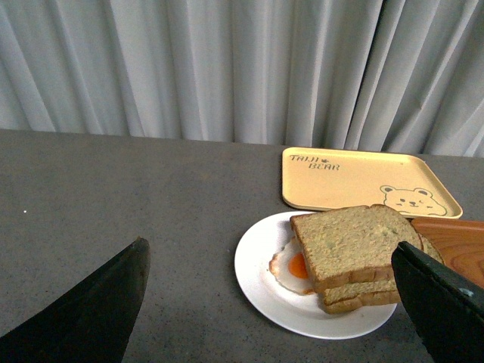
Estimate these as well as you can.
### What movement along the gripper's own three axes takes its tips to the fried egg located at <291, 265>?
right: 0.056m; down: 0.214m; forward: 0.208m

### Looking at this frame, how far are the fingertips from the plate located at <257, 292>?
0.264m

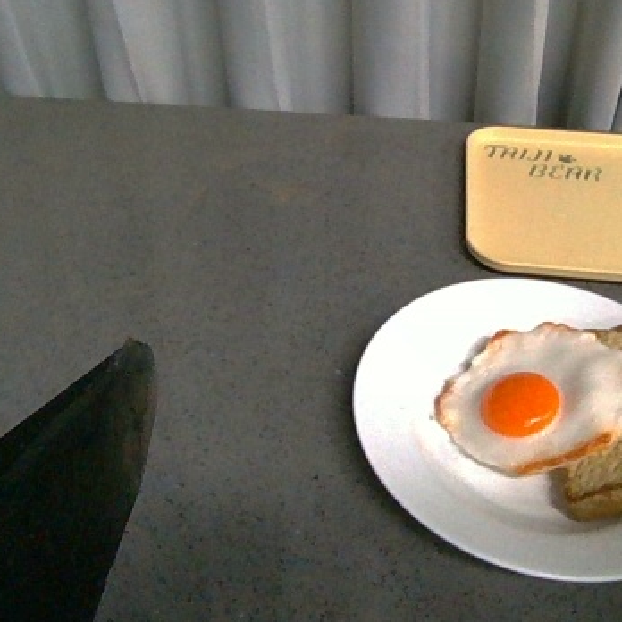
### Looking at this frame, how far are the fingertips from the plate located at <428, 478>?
0.272m

